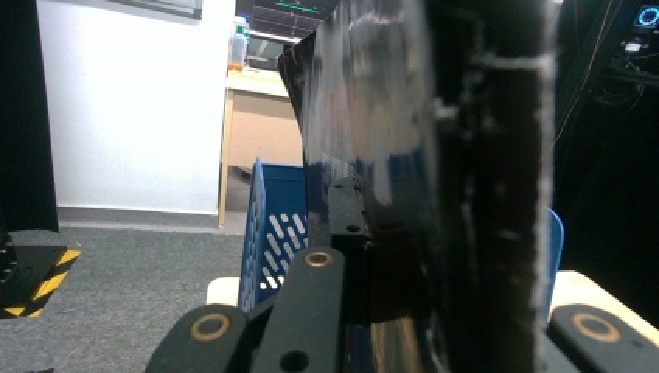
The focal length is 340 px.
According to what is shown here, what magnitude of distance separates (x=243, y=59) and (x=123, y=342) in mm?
1104

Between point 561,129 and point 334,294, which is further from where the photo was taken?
point 561,129

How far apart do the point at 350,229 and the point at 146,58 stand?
1.457 meters

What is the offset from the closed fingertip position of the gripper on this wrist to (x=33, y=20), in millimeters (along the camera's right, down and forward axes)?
(-826, -464, 811)

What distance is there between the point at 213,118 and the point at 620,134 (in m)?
1.714

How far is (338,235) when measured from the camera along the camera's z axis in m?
0.086

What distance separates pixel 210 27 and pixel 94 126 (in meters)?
0.613

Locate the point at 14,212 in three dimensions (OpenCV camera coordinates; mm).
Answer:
(-1088, 88, 1157)

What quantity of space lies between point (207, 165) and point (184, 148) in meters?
0.124

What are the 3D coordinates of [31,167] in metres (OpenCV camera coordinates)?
(-0.982, -0.065, 1.103)

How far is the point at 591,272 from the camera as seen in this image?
150.3 centimetres

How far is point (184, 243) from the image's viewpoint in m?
1.515

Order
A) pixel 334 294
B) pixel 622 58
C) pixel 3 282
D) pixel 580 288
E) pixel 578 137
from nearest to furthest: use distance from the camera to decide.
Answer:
pixel 334 294 → pixel 580 288 → pixel 3 282 → pixel 622 58 → pixel 578 137

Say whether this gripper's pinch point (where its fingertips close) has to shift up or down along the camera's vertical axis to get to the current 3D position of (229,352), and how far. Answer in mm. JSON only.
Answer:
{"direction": "down", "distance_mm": 19}

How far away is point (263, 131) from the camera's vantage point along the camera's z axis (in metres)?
1.515

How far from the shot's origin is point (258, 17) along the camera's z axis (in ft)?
5.461

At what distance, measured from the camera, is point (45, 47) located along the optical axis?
1.180 m

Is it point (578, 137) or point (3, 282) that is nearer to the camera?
point (3, 282)

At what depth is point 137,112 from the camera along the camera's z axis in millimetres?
1349

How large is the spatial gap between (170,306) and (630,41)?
1.984 m

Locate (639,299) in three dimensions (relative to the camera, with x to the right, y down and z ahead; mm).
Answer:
(1232, 448, 1335)

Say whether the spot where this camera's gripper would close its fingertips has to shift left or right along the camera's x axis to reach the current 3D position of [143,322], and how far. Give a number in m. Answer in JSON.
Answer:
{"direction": "left", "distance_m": 0.629}

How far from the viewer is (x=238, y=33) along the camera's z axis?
1.325m

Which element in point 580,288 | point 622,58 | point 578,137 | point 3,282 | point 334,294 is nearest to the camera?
point 334,294

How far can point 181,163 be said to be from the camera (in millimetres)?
1491

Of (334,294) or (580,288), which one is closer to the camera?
(334,294)

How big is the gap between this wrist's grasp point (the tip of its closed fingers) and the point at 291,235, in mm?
205
